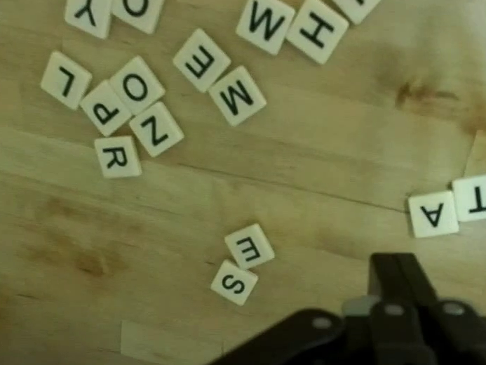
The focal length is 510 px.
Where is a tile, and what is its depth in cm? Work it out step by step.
Pixel: (434, 214)
Opposite edges: (409, 218), (455, 211)
Apparent span = √((455 − 409)² + (218 − 211)²) = 47 px
Real span ≈ 1.9 cm
Distance = focal length × real span / apparent span = 510 × 1.9 / 47 = 20.6 cm
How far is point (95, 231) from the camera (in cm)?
26.3
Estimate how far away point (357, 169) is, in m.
0.22
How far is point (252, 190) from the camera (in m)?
0.24
